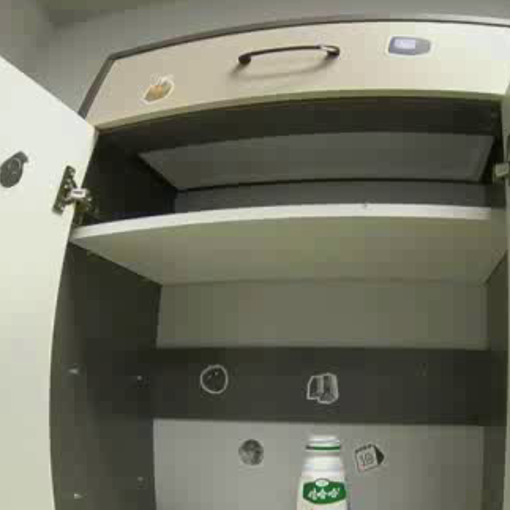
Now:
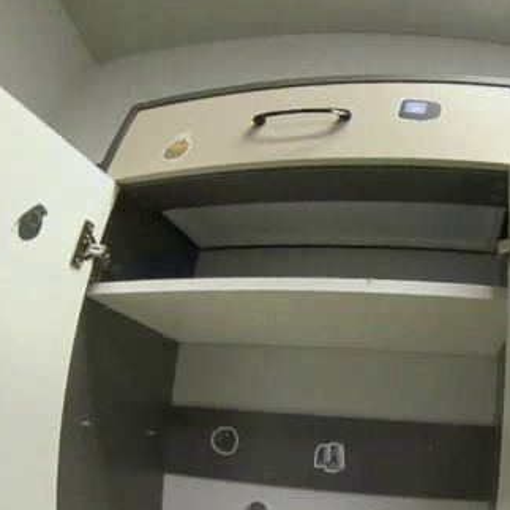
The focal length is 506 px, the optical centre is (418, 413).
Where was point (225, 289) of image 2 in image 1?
[213, 222]
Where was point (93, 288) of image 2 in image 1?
[76, 232]
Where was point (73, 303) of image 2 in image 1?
[56, 249]
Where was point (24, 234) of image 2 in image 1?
[5, 181]
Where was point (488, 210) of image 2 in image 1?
[479, 139]
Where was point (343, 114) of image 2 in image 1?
[332, 50]
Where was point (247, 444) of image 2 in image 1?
[237, 381]
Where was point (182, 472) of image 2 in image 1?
[172, 416]
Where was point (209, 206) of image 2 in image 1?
[191, 146]
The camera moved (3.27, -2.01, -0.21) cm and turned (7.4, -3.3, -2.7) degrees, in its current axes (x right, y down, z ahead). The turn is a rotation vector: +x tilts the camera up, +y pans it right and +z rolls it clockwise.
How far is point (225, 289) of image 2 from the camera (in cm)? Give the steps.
Match in image 1: (213, 222)
Lens distortion: too large to triangulate
Estimated depth ≈ 48.4 cm
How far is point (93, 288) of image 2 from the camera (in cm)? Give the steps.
Match in image 1: (76, 232)
Lens distortion: too large to triangulate
Estimated depth ≈ 47.5 cm
